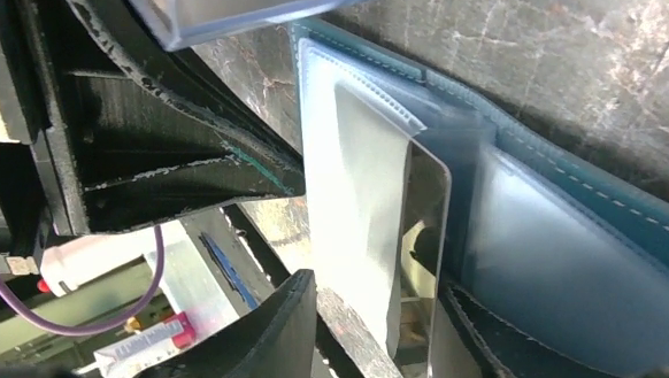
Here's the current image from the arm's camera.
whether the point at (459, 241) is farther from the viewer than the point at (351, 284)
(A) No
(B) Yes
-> A
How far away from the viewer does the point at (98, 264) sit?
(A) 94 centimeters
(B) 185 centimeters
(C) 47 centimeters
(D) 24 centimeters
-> A
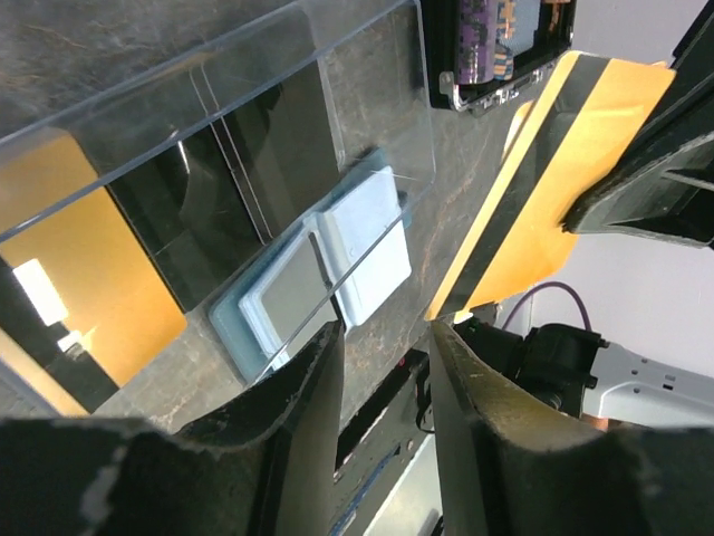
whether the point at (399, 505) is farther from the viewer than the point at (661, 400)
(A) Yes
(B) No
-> A
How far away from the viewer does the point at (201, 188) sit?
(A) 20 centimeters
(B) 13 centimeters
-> A
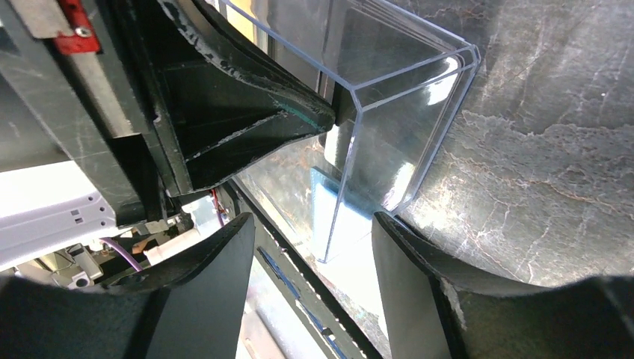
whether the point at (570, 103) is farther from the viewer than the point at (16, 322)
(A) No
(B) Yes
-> B
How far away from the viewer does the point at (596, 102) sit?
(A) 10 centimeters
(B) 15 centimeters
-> A
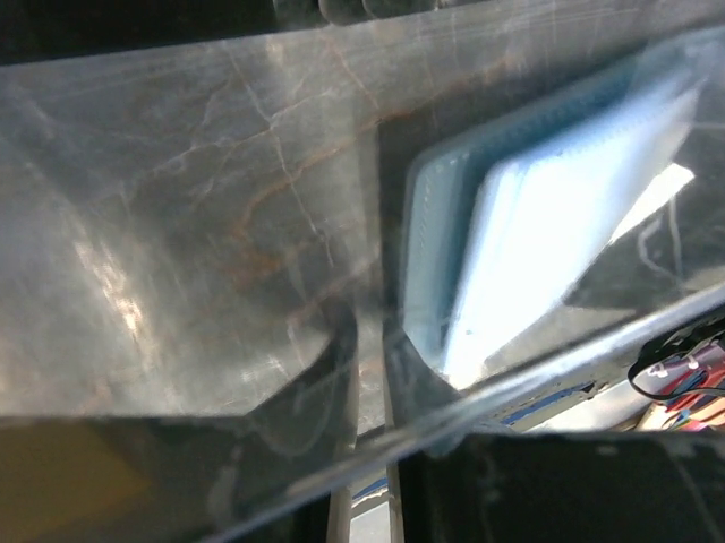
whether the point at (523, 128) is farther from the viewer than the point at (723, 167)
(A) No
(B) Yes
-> A
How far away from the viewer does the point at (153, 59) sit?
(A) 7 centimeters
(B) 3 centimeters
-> A
